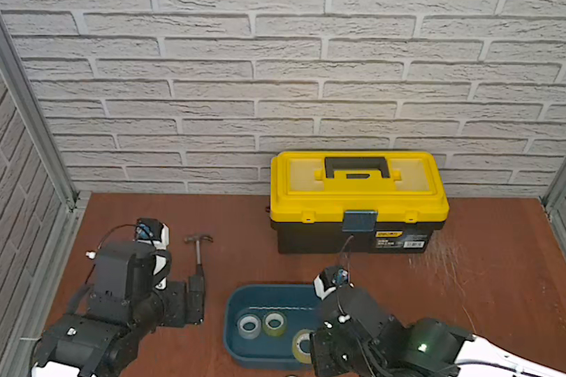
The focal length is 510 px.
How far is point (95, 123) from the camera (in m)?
1.114
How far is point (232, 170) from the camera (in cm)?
121.4
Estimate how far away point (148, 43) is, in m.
0.972
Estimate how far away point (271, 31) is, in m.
0.948
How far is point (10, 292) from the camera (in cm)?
102.9
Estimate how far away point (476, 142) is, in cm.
115.7
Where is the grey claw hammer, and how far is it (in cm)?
(198, 240), 113.8 cm
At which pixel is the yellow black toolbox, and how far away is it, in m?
(321, 201), 1.007 m
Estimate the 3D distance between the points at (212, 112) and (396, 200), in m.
0.436
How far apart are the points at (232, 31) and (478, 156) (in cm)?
62.6
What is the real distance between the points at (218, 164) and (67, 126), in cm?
34.1
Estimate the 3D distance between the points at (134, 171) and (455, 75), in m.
0.752
